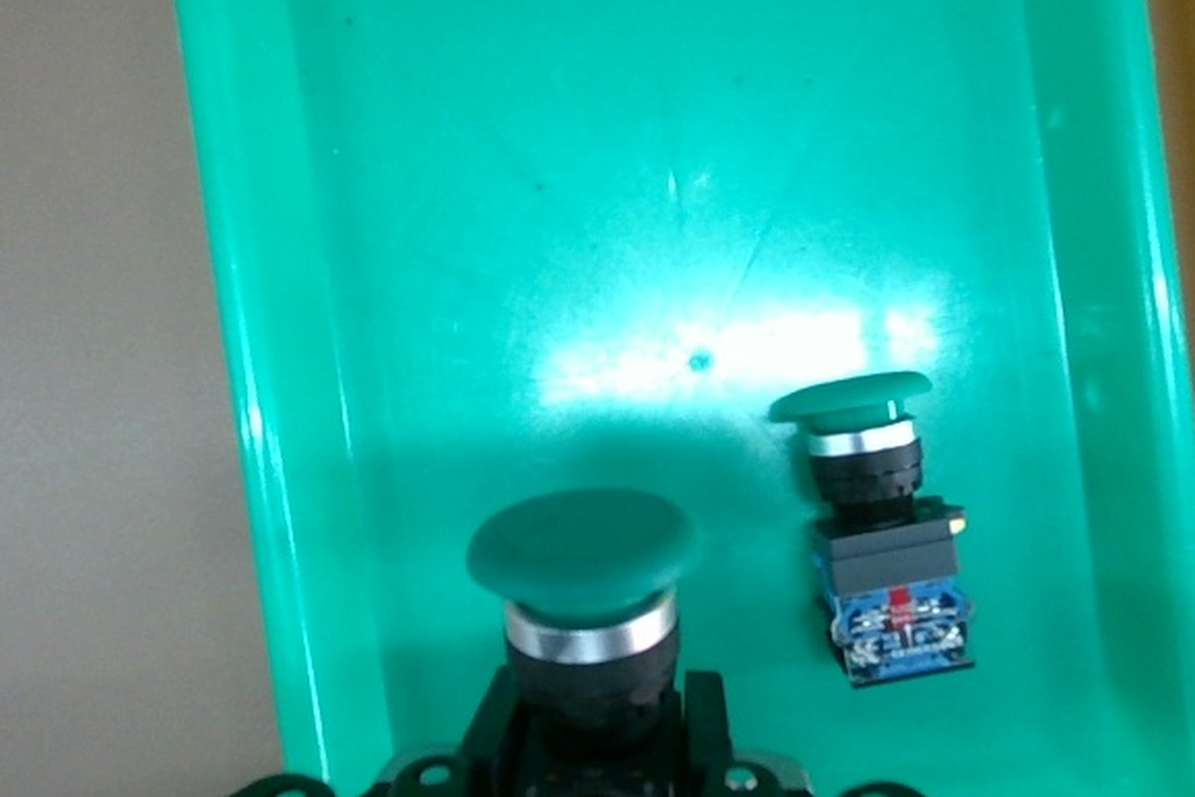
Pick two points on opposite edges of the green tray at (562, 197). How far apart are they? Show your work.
True size ≈ 25.0 cm
Edge pixels: (246, 471), (1185, 367)
Size in the image = √((1185 - 246)² + (471 - 367)²) = 945 px
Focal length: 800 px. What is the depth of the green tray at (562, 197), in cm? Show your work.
Depth = focal length · true size / size in the image = 800 · 25.0 / 945 = 21.2 cm
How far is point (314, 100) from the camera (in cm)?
23.6
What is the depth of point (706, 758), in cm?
12.3
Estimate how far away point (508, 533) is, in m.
0.144
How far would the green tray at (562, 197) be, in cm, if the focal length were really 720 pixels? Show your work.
Depth = focal length · true size / size in the image = 720 · 25.0 / 945 = 19.0 cm
